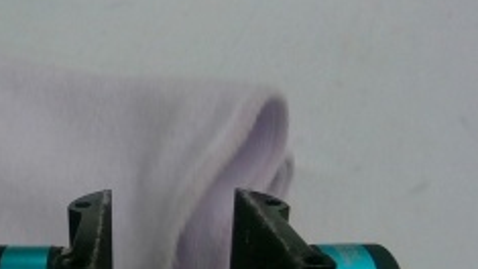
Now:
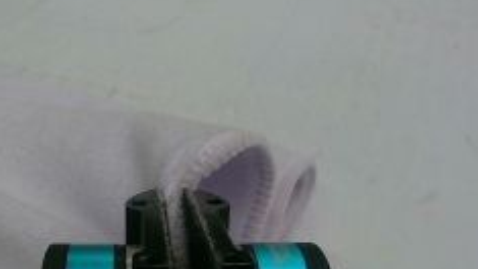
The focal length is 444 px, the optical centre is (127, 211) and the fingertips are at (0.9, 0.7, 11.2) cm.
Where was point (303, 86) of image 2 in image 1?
[282, 63]
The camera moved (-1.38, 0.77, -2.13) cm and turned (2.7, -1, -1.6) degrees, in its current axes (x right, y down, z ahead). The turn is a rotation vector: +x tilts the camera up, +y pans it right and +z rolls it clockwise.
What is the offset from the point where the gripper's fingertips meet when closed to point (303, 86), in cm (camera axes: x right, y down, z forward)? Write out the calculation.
Same point in image 1: (282, 63)
Lens distortion: small
Corrected for the turn = (282, 63) rotated by (-2.7, 1, 1.6) degrees = (292, 89)
Parallax in x = 292 - 303 = -11 px
Pixels from centre = 292 - 127 = 165 px
Depth = (focal length × move right - pixels from centre × move ahead) / parallax = (444 × (-1.38) - 165 × (-2.13)) / (-11) = (-612.72 - (-351.45)) / (-11) = -261.27 / (-11) = 23.8 cm
Right of the camera = (x - centre x) × depth / focal length = (303 - 127) × 23.8 / 444 = 9.4 cm
Down from the camera = (y - centre y) × depth / focal length = (86 - 211) × 23.8 / 444 = -6.7 cm
From the fingertips = (right, down, depth) - fingertips = (9.4, -6.7, 23.8) - (0.9, 0.7, 11.2) = (8.5, -7.4, 12.6) cm
Would closing now pinch that exact spot? no
